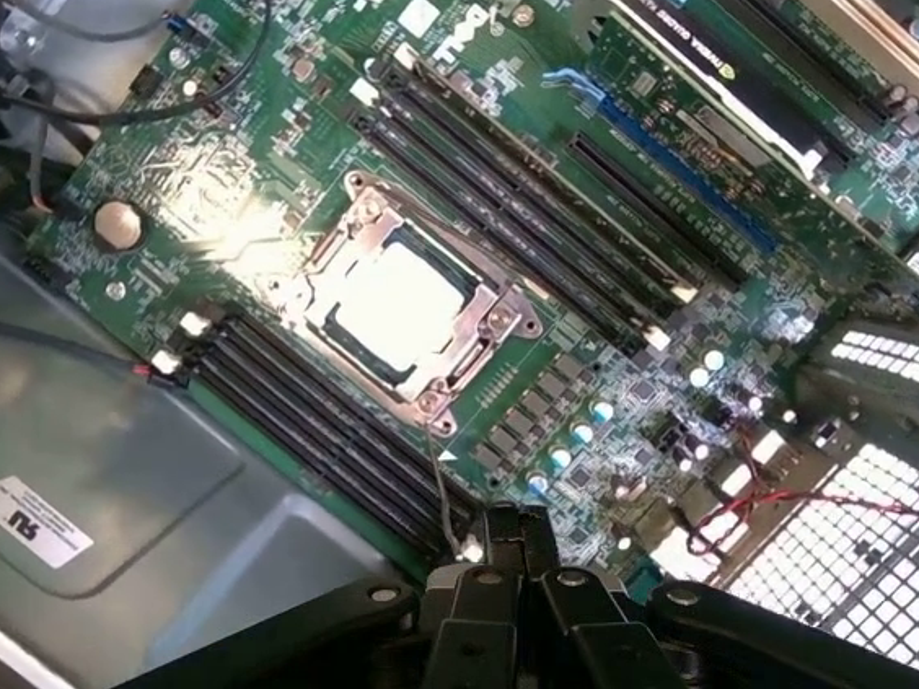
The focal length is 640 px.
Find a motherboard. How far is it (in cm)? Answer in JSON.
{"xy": [527, 214], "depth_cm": 26.3}
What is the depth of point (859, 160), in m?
0.255
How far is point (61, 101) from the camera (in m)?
0.281
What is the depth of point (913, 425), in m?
0.211
